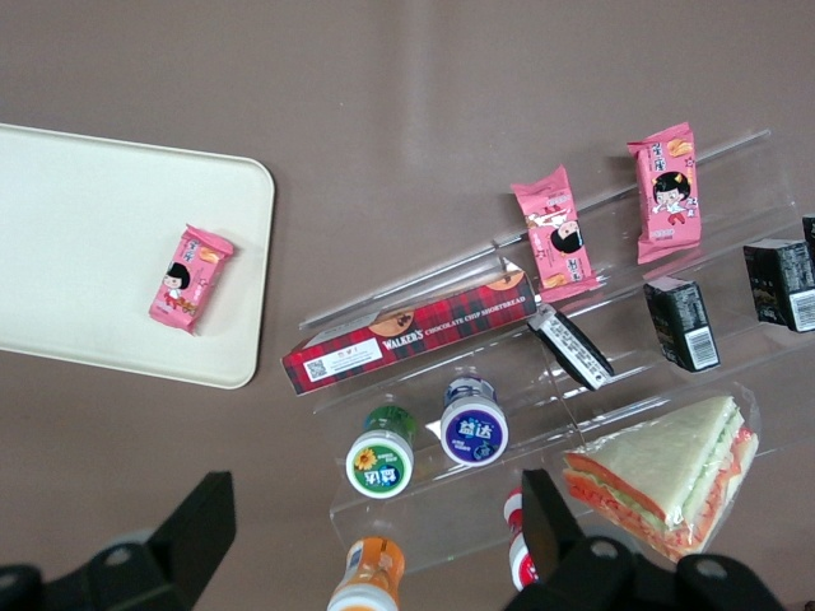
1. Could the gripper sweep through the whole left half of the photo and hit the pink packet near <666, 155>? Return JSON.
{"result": "no"}
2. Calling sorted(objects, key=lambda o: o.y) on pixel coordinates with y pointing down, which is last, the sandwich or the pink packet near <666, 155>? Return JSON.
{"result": "the sandwich"}
